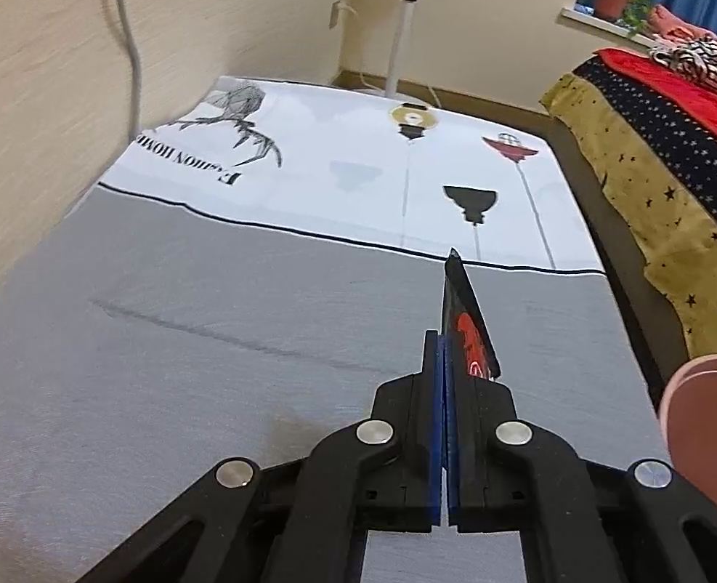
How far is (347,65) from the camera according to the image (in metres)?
1.50

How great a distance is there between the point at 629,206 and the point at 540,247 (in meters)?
0.45

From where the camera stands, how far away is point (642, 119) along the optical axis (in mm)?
678

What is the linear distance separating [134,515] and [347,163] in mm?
389

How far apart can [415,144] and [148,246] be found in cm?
34.0

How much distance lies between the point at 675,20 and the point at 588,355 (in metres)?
2.10

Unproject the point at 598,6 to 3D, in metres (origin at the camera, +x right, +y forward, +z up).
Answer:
(0.968, 1.393, 1.188)

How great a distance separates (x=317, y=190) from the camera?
421mm

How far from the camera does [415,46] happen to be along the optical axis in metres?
1.41

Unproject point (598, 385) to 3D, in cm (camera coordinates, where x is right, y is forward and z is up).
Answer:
(16.2, 27.3, -7.0)

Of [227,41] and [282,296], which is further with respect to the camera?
[227,41]

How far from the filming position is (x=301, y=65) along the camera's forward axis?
1.00 m

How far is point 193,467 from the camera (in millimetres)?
215

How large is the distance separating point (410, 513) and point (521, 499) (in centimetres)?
2.0

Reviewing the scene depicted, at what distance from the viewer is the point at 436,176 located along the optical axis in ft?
1.54

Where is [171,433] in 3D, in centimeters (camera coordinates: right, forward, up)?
(-10.6, 22.6, -8.0)

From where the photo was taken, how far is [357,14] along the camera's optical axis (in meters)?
1.37

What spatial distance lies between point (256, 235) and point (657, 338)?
57.8 cm

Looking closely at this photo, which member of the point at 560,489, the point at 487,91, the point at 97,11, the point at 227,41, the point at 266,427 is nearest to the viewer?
the point at 560,489

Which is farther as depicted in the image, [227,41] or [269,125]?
[227,41]

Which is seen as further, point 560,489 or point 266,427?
point 266,427

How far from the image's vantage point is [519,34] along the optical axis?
133.7cm

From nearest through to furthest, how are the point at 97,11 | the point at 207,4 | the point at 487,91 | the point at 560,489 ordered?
the point at 560,489
the point at 97,11
the point at 207,4
the point at 487,91
